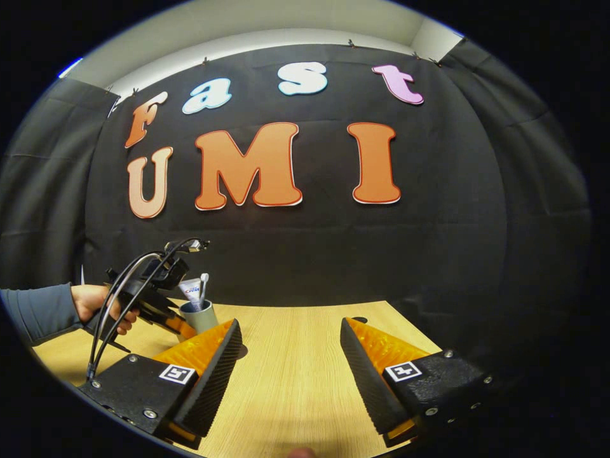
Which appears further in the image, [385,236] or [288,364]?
[385,236]

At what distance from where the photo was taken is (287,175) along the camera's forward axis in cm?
57.5

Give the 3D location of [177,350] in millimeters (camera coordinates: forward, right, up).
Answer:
(80, -73, -81)

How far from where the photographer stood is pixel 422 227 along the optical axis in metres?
0.569

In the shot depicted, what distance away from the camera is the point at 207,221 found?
1.990 ft

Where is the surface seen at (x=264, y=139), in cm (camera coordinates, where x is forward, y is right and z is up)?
(56.8, -11.9, 31.7)

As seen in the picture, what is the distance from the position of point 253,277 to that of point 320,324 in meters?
0.274

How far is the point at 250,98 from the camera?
56.0 centimetres

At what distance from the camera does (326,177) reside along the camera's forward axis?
1.874 feet

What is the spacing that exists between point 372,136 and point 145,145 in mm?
874

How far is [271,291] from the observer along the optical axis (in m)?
0.626

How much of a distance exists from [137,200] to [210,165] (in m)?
0.382

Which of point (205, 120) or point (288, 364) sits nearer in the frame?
point (288, 364)

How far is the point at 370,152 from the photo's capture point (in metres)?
0.556

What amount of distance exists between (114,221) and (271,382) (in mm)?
956

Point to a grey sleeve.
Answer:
(40, 312)

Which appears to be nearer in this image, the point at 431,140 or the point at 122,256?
the point at 431,140

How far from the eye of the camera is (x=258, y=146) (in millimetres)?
570
